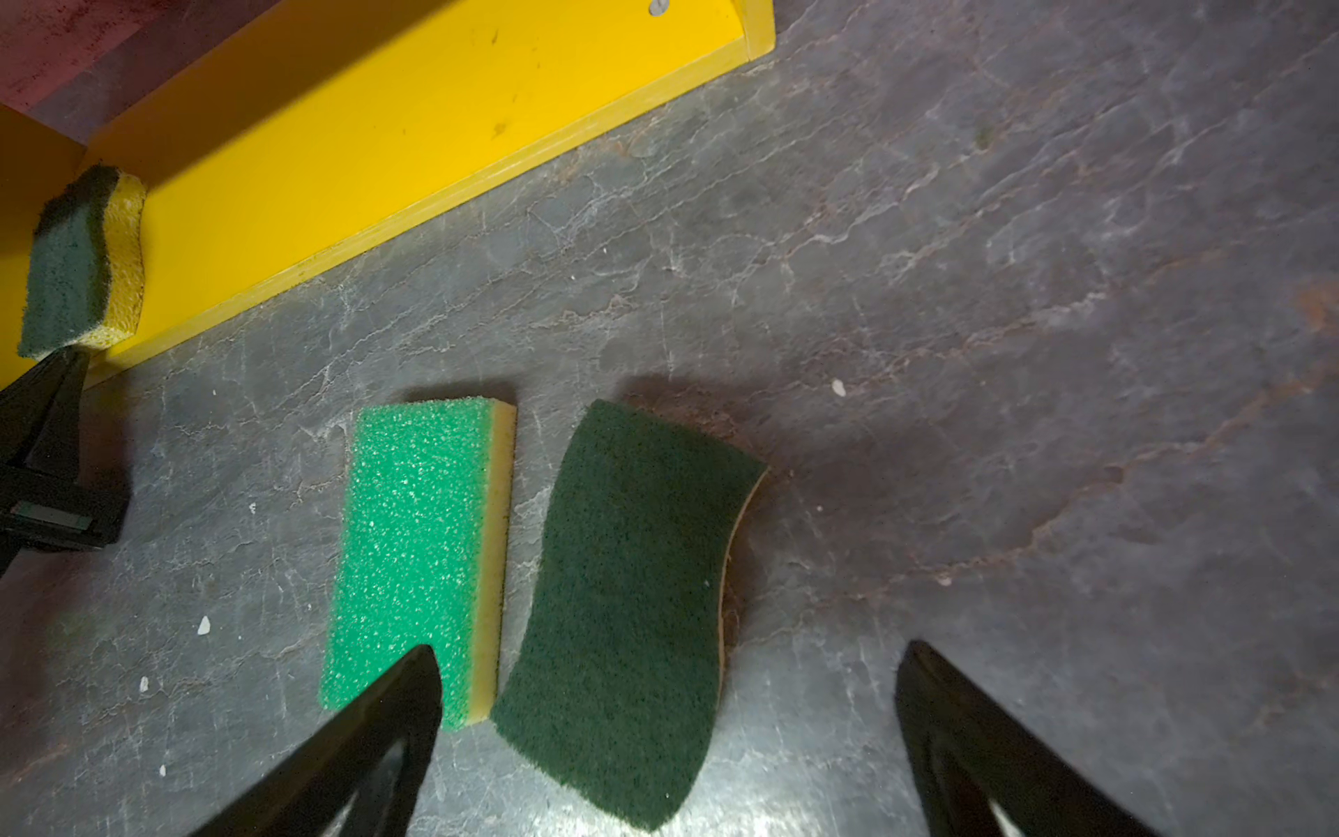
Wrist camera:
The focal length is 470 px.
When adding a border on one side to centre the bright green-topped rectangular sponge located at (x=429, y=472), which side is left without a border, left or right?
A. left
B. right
B
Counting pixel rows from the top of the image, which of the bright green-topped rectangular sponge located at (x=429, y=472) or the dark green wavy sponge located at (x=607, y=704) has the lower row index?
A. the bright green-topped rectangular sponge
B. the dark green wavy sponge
A
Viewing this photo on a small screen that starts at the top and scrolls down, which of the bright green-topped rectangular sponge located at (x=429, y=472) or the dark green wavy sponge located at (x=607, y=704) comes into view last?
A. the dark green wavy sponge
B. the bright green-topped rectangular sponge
A
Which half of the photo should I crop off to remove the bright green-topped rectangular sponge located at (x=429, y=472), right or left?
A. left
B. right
A
